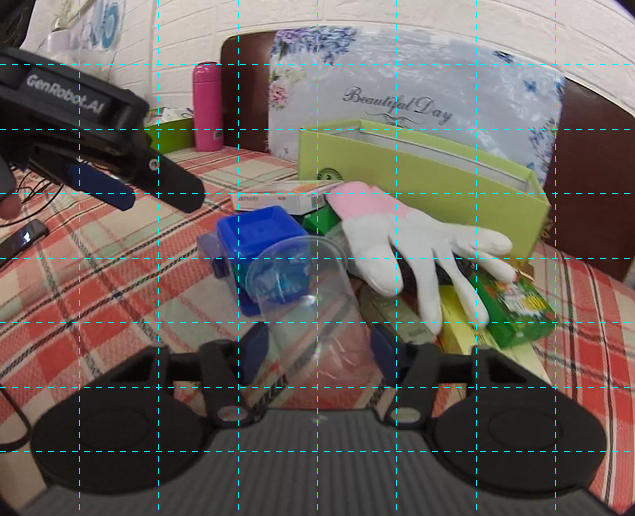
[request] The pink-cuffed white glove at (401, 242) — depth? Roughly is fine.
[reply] Approx. 202 millimetres.
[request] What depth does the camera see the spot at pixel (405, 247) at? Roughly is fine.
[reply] Approx. 200 millimetres.
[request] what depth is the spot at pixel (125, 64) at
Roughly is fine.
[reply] Approx. 753 millimetres.
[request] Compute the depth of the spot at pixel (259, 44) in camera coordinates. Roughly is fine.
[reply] Approx. 459 millimetres.
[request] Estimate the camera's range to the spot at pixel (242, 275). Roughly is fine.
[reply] Approx. 186 millimetres.
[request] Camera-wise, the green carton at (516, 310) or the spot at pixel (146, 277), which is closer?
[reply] The green carton at (516, 310).
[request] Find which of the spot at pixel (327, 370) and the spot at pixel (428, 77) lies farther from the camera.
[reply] The spot at pixel (428, 77).
